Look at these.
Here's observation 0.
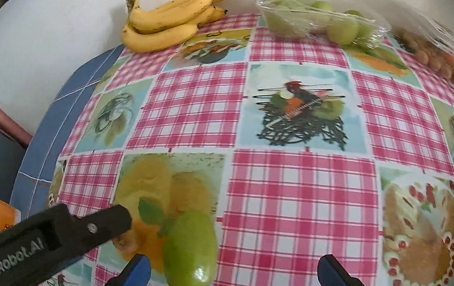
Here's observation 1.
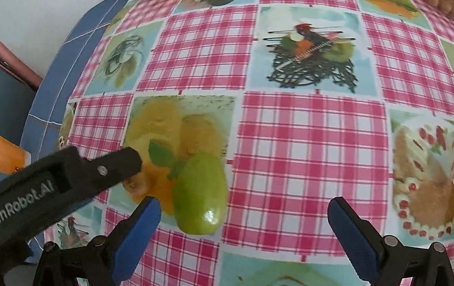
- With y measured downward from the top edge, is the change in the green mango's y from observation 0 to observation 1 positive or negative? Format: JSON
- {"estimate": "negative"}
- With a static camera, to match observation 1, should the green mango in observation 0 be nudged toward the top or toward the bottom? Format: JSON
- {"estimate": "toward the top"}
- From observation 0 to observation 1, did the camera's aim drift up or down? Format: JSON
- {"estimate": "down"}
